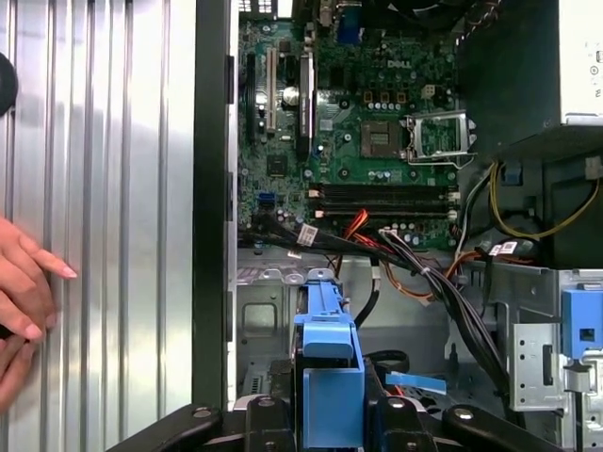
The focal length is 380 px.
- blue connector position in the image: (415, 380)
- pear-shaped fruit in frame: No.
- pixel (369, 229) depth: 37.4 centimetres.
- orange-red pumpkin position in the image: No orange-red pumpkin in view.
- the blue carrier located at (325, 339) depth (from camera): 12.7 centimetres.
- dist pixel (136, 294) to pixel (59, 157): 16.6 centimetres.
